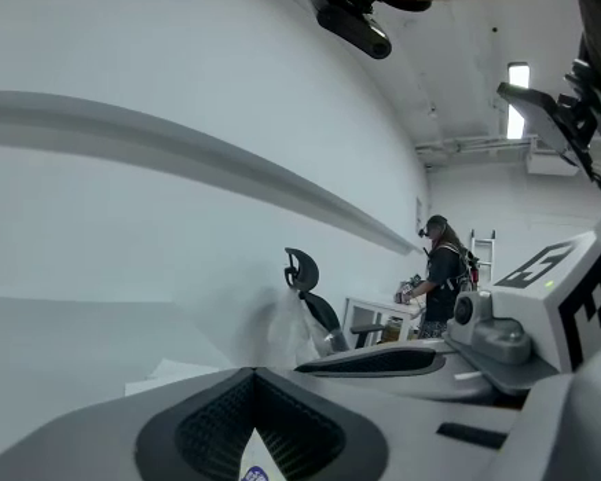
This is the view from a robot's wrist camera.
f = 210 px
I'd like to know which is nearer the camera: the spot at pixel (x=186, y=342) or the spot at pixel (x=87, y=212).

The spot at pixel (x=186, y=342)

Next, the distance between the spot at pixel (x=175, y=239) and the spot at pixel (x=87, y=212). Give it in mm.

Roughly 371 mm

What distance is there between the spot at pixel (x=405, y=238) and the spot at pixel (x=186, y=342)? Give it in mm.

Roughly 2727 mm

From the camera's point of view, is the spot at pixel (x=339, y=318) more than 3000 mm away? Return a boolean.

False

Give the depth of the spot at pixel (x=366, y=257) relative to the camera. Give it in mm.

Roughly 2102 mm

